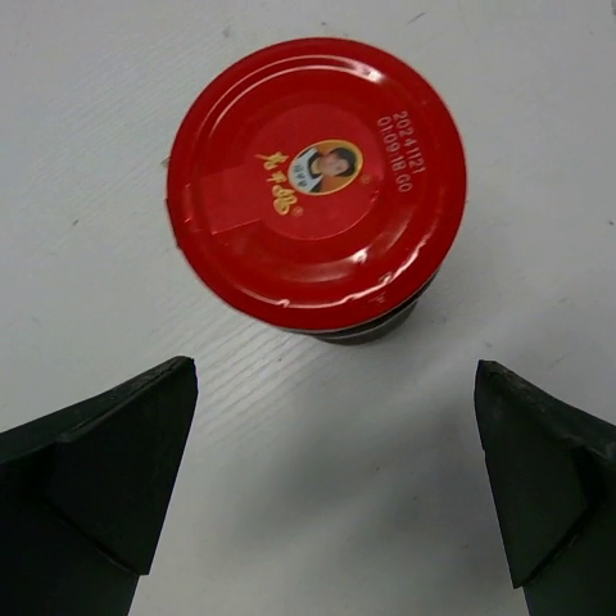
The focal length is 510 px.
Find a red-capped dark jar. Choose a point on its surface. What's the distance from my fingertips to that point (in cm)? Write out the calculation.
Where the fingertips would meet: pixel (332, 369), depth ≈ 14.9 cm
Red-capped dark jar: pixel (316, 176), depth ≈ 10.8 cm
Ahead = object depth − fingertip depth = 10.8 − 14.9 = -4.1 cm
Right of the fingertips ≈ -0.2 cm
Down from the fingertips ≈ -4.6 cm
Distance = √(ahead² + right² + down²) = √((-4.1)² + (-0.2)² + (-4.6)²) = 6.2 cm
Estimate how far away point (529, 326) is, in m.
0.23
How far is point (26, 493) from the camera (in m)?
0.07
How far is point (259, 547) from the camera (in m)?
0.23
